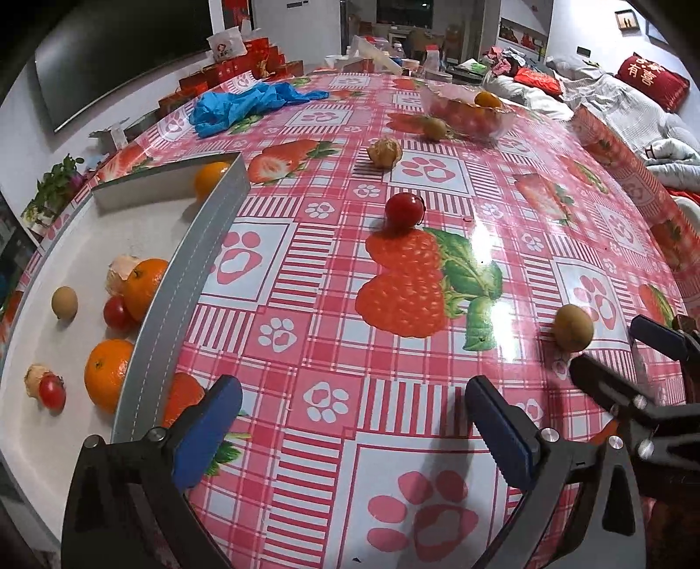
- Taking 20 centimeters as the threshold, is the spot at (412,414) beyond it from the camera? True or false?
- False.
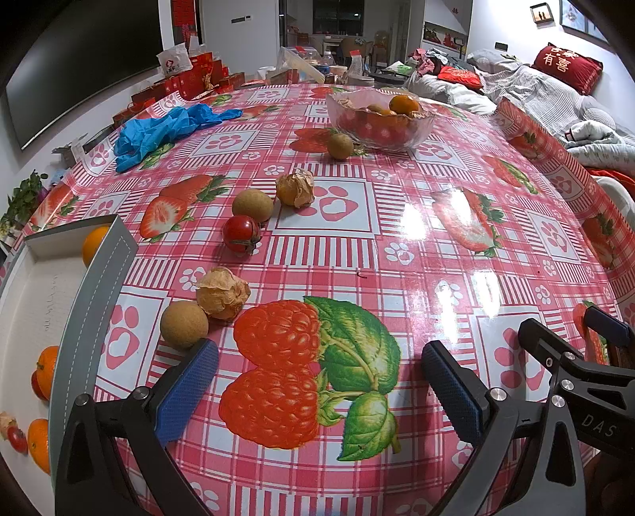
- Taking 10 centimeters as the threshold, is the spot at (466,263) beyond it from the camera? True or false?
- True.
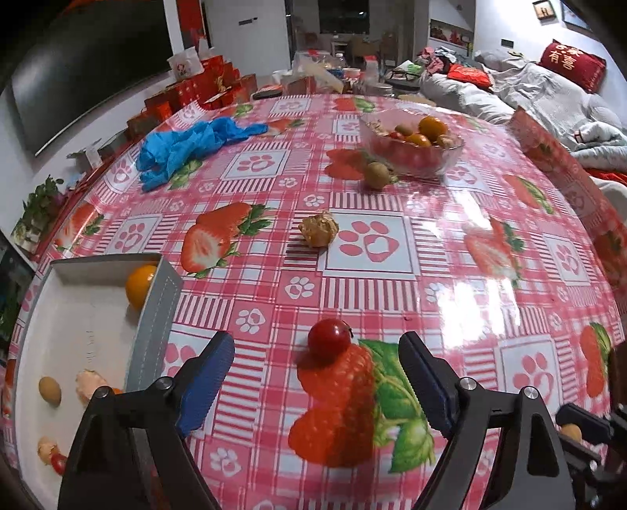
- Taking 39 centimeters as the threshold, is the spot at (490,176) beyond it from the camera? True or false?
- False.
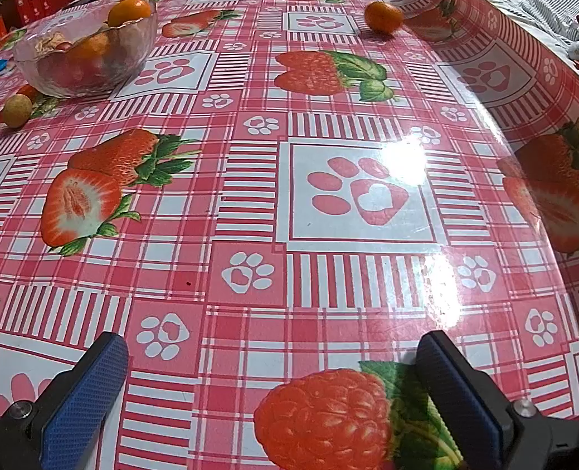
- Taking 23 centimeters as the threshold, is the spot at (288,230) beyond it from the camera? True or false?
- False.
